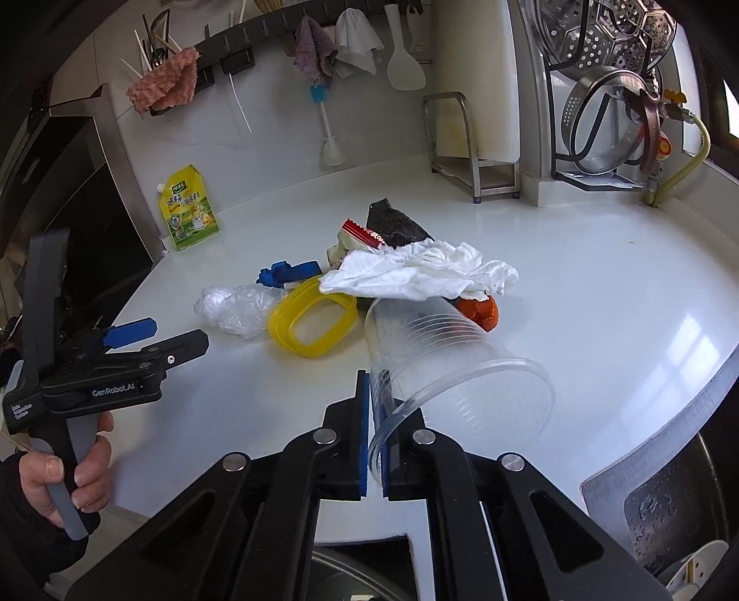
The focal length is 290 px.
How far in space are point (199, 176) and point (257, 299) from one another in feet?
1.593

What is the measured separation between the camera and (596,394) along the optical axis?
0.445 ft

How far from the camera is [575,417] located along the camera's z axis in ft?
0.429

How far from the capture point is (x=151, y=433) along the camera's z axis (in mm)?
180

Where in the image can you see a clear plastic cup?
[439,352]

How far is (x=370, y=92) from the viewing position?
426 mm

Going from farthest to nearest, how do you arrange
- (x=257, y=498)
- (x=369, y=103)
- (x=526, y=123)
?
(x=369, y=103) → (x=526, y=123) → (x=257, y=498)

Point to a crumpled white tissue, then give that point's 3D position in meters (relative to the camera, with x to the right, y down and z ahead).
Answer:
(416,273), at (0.024, -0.022, 0.147)

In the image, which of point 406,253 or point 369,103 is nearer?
point 406,253

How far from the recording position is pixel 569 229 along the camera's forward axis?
284 mm

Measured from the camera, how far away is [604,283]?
0.204 metres

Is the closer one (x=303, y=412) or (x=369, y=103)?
(x=303, y=412)

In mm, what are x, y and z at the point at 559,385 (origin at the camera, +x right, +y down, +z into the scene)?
(121, 45, 150)

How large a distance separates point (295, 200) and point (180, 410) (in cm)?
48.1

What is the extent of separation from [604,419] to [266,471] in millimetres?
182

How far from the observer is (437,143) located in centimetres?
46.9

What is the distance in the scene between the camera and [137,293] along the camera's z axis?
436 mm

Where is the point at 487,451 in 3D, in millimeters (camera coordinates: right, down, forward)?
(63, 73, 132)

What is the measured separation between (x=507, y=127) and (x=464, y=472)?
336 mm

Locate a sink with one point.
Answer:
(670, 509)
